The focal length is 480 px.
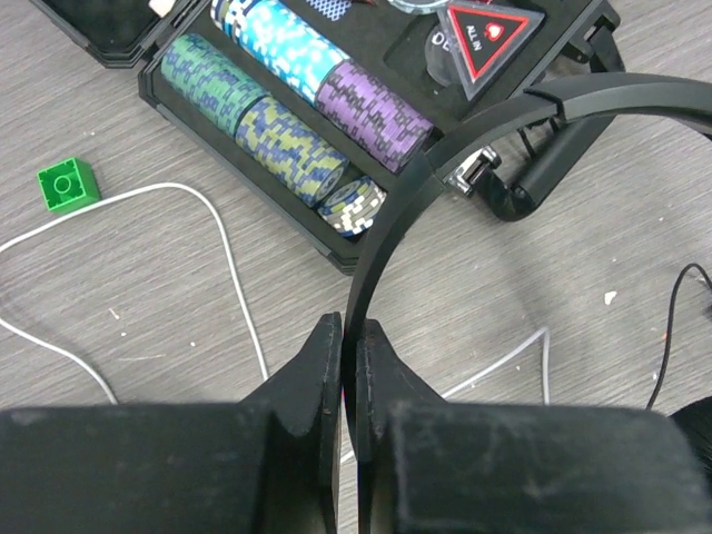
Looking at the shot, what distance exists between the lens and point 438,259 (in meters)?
0.353

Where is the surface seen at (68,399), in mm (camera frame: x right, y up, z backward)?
(-221, -102, -366)

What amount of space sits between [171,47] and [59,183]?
0.139 metres

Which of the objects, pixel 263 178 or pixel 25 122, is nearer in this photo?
pixel 263 178

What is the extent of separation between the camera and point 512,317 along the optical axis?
34.7 centimetres

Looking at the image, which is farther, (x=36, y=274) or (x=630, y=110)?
(x=36, y=274)

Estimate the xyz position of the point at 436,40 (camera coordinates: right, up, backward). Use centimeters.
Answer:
(5.4, 15.1, -32.1)

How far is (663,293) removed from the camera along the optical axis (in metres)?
0.340

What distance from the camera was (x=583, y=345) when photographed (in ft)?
1.120

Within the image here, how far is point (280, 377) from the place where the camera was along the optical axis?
9.4 cm

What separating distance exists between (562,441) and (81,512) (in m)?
0.031

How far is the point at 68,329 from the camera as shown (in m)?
0.370

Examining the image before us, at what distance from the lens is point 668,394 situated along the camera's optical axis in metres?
0.335

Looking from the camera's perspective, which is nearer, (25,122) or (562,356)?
(562,356)

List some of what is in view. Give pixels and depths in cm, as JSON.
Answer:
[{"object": "green brick", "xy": [68, 184], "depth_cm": 36.4}, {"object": "black on-ear headphones", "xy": [663, 95], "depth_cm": 9.9}]

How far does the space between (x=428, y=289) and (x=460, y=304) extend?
2.5 cm

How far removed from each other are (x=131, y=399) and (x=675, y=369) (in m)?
0.398

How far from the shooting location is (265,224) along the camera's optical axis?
365mm
